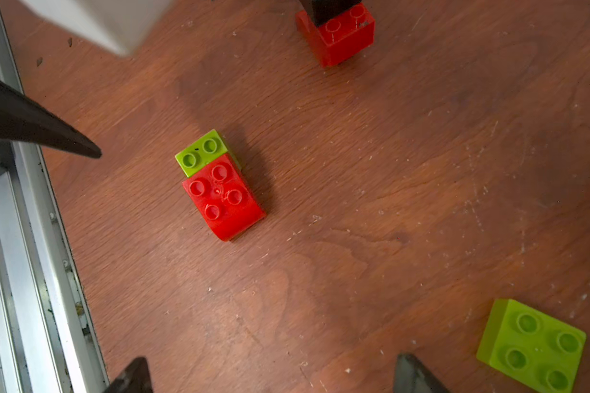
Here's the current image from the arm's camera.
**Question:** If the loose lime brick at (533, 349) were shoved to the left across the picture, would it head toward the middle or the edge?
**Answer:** the middle

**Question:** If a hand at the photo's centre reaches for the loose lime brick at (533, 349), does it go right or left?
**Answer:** right

